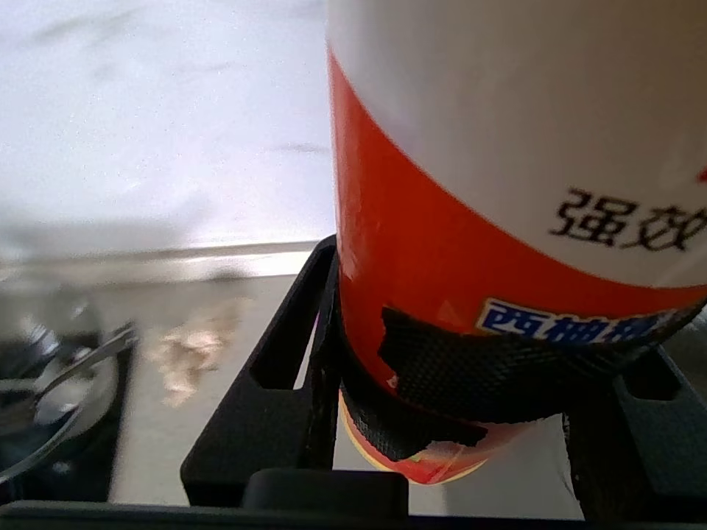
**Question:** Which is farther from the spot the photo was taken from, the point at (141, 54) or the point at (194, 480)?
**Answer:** the point at (141, 54)

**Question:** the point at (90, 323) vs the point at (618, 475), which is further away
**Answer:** the point at (90, 323)

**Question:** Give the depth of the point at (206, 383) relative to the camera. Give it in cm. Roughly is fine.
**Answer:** 48 cm

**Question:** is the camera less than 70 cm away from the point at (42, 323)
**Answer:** yes

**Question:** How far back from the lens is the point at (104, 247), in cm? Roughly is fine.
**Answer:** 50 cm

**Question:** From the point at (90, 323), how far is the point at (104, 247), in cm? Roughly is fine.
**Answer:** 8 cm

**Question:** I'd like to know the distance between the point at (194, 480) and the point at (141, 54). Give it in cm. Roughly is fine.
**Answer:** 31 cm

